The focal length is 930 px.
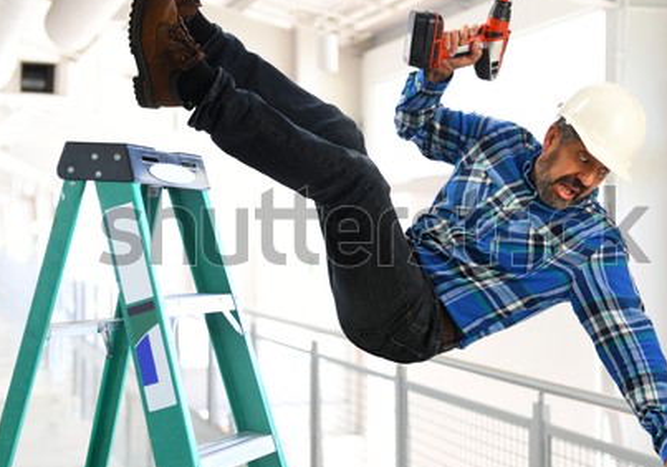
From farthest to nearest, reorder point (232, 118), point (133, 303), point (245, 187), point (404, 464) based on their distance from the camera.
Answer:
1. point (245, 187)
2. point (404, 464)
3. point (133, 303)
4. point (232, 118)

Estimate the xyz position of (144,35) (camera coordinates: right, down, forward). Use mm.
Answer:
(-333, -350, 1671)

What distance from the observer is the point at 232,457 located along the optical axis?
1.94m

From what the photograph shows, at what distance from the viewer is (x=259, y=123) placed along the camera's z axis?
1566 mm

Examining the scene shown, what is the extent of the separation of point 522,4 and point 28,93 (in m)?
6.67

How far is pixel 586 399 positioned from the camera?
2484mm

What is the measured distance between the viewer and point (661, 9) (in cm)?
498

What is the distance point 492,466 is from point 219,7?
17.4 ft

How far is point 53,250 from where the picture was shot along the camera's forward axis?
1.95 metres

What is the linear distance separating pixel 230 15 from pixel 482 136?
27.0ft

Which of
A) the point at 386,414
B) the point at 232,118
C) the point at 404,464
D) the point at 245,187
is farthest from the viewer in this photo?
the point at 245,187

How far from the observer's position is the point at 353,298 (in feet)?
6.02

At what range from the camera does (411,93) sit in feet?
6.40

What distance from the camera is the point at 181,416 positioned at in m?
1.79

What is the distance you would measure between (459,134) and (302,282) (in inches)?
382

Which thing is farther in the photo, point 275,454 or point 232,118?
point 275,454

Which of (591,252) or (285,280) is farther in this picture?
(285,280)

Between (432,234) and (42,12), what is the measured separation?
889 centimetres

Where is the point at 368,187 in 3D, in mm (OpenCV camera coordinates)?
(61, -80, 1642)

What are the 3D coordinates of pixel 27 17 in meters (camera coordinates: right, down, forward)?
(-2.17, -1.53, 6.73)

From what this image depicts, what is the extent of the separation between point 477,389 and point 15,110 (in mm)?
7077

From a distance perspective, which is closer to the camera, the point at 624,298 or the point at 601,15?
the point at 624,298

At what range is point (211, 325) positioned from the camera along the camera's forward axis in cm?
217
